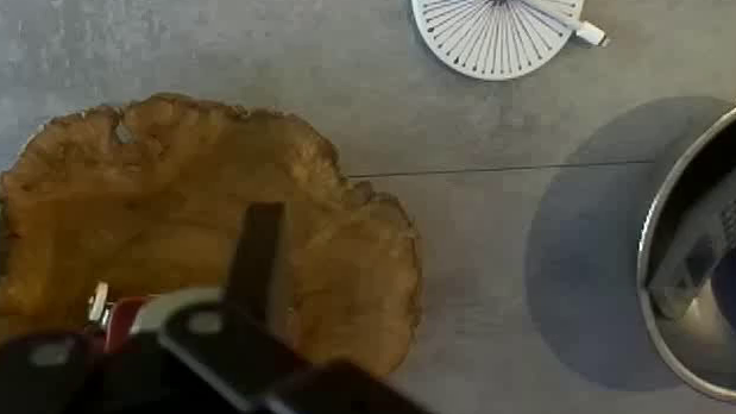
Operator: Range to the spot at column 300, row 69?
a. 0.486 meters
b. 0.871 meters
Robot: a.
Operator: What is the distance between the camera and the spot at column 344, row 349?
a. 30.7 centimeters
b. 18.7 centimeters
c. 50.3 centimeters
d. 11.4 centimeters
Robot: c.
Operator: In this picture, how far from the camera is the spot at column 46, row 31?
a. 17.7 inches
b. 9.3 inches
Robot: a.
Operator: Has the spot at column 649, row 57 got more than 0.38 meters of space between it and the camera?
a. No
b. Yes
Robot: b.
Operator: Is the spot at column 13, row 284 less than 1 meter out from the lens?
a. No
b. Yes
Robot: b.
